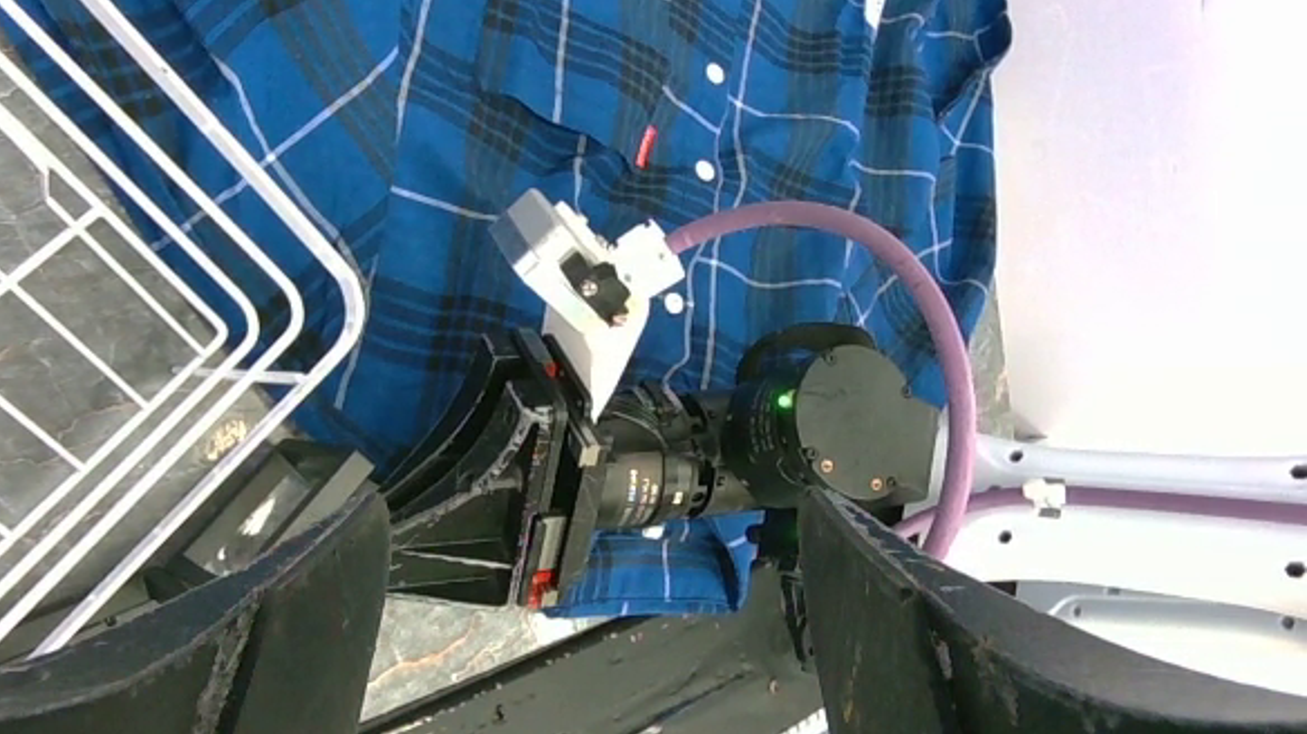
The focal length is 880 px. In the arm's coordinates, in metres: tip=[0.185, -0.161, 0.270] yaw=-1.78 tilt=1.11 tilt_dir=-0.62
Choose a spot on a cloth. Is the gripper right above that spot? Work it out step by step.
Cloth: pixel (428, 43)
Where the gripper would land: (200, 494)
Gap right in the image ≈ 0.095 m
Gap up in the image ≈ 0.215 m
Image right, in the arm's axes = (cos(yaw), sin(yaw)) = (cos(-1.78), sin(-1.78)) = (-0.208, -0.978)
Image up, in the arm's axes = (-sin(yaw), cos(yaw)) = (0.978, -0.208)
Move = gap right * image right + gap up * image up = 0.095 * (-0.208, -0.978) + 0.215 * (0.978, -0.208) = (0.191, -0.138) m
Target = tip + move = (0.185, -0.161) + (0.191, -0.138) = (0.376, -0.299) m
Distance to move = sqrt(0.191^2 + (-0.138)^2) = 0.236 m
Lined up (within 0.02 m)? 0.236 >= 0.02, so no
